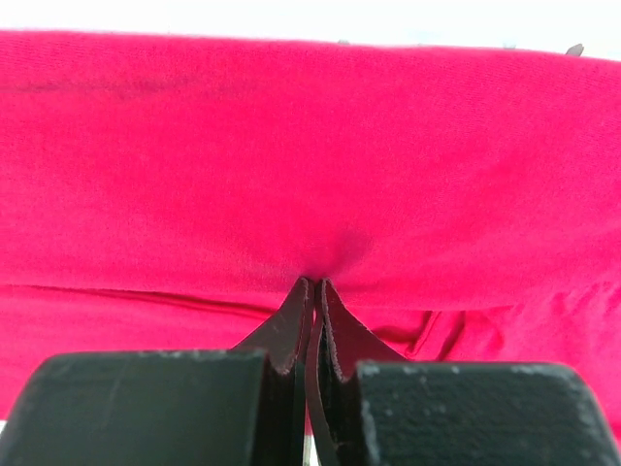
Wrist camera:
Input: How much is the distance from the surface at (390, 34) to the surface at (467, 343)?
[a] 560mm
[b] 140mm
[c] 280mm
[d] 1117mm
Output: [b] 140mm
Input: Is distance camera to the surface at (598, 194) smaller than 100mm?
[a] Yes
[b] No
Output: [b] No
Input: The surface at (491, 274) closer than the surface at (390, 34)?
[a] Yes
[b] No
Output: [b] No
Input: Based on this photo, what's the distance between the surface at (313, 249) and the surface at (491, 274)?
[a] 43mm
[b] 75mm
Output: [b] 75mm
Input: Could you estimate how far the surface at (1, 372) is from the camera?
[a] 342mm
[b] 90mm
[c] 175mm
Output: [c] 175mm
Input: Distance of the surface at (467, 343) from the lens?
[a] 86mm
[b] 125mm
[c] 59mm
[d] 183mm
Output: [d] 183mm
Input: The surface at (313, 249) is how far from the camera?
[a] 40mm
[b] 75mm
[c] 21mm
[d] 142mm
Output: [d] 142mm
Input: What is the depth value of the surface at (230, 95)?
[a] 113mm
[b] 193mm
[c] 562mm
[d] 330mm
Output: [a] 113mm
